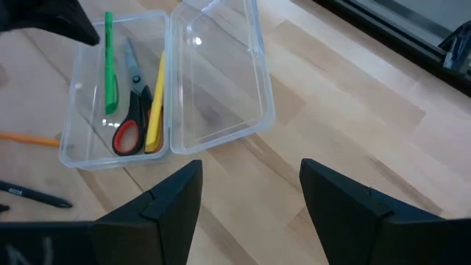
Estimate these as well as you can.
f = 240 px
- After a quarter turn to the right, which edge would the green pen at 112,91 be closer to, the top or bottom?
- Top
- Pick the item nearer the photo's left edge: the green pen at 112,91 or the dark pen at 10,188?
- The dark pen
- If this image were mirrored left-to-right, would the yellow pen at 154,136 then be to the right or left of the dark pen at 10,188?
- Left
